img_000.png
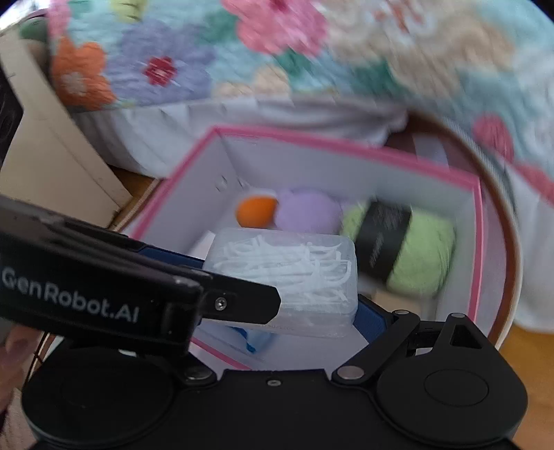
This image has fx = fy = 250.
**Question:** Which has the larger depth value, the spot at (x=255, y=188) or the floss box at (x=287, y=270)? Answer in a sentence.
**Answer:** Of the spot at (x=255, y=188) and the floss box at (x=287, y=270), the one farther from the camera is the spot at (x=255, y=188).

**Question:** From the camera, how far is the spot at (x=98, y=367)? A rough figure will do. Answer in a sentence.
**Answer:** The spot at (x=98, y=367) lies at roughly 48 millimeters from the camera.

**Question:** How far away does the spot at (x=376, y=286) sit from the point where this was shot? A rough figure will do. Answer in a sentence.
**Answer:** The spot at (x=376, y=286) has a depth from the camera of 229 millimeters.

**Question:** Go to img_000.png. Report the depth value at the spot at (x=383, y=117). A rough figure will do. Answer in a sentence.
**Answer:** The depth of the spot at (x=383, y=117) is 244 millimeters.

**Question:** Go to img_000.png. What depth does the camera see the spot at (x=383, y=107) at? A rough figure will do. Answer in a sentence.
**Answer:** The distance from the camera to the spot at (x=383, y=107) comes out to 228 millimeters.

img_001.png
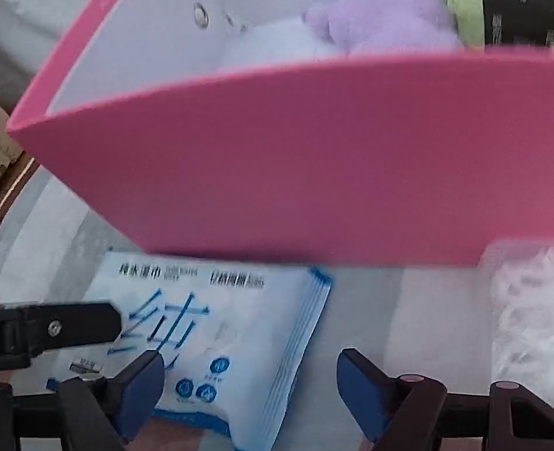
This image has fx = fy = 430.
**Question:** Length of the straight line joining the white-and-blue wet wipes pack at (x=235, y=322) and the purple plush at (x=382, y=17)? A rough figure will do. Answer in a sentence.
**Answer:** Taking depth into account, the white-and-blue wet wipes pack at (x=235, y=322) and the purple plush at (x=382, y=17) are 179 millimeters apart.

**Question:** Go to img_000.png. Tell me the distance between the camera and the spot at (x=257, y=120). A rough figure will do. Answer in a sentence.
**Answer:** The camera is separated from the spot at (x=257, y=120) by 308 millimeters.

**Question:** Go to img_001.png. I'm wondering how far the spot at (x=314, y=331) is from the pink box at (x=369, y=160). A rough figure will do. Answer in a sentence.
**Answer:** The spot at (x=314, y=331) lies at a distance from the pink box at (x=369, y=160) of about 81 millimeters.

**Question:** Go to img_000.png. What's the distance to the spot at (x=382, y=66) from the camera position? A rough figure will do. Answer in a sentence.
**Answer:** Along the camera's viewing axis, the spot at (x=382, y=66) is 167 millimeters out.

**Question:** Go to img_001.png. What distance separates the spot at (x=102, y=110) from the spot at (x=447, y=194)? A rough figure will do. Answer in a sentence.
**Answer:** A string stretched from the spot at (x=102, y=110) to the spot at (x=447, y=194) would measure 109 millimeters.

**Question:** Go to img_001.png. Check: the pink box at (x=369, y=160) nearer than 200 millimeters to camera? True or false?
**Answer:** True.

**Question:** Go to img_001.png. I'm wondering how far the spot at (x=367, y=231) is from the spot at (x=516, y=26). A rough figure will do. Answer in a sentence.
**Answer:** The real-world distance between the spot at (x=516, y=26) and the spot at (x=367, y=231) is approximately 138 millimeters.

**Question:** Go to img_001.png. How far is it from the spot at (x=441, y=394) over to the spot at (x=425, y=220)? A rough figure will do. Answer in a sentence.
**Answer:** Going straight from the spot at (x=441, y=394) to the spot at (x=425, y=220) covers 72 millimeters.

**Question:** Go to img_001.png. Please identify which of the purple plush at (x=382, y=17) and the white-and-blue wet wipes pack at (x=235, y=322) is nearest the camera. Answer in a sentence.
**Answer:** Depth-wise, of the purple plush at (x=382, y=17) and the white-and-blue wet wipes pack at (x=235, y=322), the nearer is the white-and-blue wet wipes pack.

